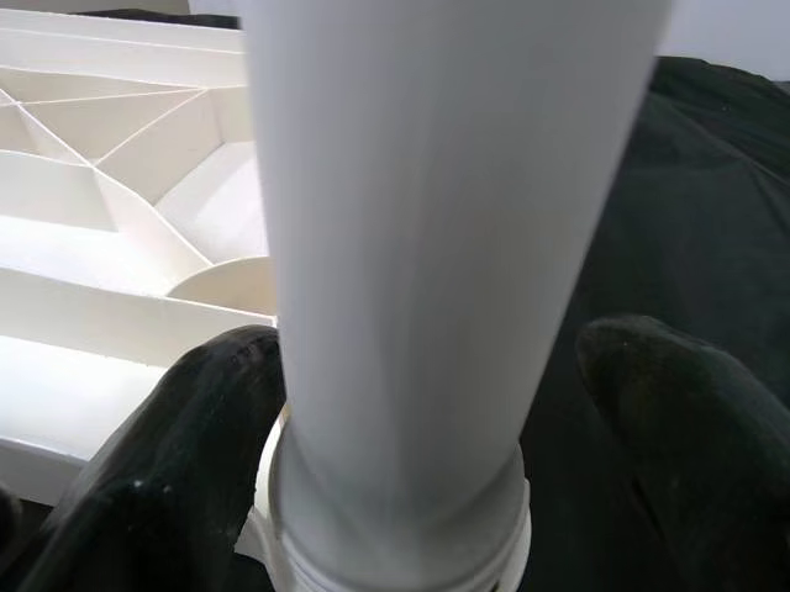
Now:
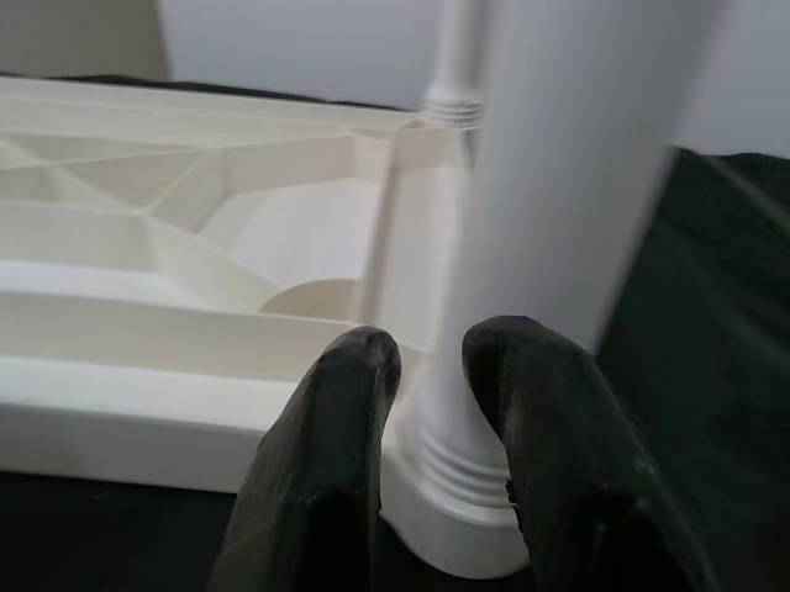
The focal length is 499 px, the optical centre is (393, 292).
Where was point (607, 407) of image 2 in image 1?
on the gripper
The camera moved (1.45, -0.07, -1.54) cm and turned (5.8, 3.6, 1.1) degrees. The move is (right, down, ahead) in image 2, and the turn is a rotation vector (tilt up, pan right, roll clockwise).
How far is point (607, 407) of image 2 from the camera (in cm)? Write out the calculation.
In image 1: it moves with the camera, so can't triangulate
Estimated depth ≈ 6.4 cm
